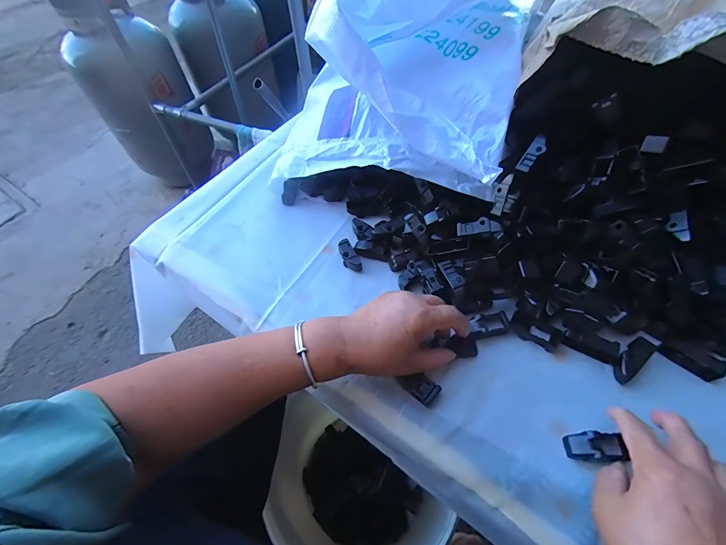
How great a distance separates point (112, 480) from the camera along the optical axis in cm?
22.3

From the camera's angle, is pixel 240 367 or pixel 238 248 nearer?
pixel 240 367

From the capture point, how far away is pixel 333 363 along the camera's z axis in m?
0.29

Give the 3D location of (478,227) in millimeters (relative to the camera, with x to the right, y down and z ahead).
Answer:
(132, -52, 376)

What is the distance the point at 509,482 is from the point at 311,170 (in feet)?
1.31

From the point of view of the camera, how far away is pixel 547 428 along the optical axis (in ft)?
1.01

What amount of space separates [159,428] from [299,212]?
315mm

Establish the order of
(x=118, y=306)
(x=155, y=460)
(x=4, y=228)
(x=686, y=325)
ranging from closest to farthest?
(x=155, y=460) → (x=686, y=325) → (x=118, y=306) → (x=4, y=228)

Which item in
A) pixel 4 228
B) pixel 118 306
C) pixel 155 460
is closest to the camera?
pixel 155 460

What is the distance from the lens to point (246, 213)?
47.4cm

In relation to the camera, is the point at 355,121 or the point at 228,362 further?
the point at 355,121

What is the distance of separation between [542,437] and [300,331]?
241 millimetres

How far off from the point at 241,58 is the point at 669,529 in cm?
143.0

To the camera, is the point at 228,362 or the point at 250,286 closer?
the point at 228,362

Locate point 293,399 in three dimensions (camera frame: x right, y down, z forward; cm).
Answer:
(-11.7, 21.4, 55.7)

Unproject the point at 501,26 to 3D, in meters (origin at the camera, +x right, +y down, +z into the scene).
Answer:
(0.161, -0.286, 0.385)

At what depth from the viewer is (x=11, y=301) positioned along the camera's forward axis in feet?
3.46

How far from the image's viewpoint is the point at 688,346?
33.1 cm

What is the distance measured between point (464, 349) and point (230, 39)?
117.7 cm

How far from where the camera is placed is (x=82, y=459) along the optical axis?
20.1cm

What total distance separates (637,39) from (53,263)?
155.5cm

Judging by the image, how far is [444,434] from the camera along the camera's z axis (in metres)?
0.30

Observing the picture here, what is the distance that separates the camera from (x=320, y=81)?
1.773 feet
